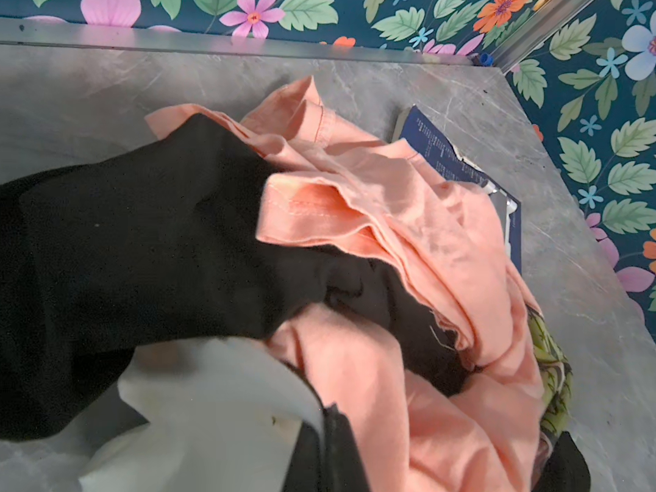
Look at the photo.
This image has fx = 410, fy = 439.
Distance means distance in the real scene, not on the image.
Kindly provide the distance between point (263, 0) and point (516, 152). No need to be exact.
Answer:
39 centimetres.
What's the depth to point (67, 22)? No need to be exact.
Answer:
29 centimetres.
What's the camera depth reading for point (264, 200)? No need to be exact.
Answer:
16 centimetres.
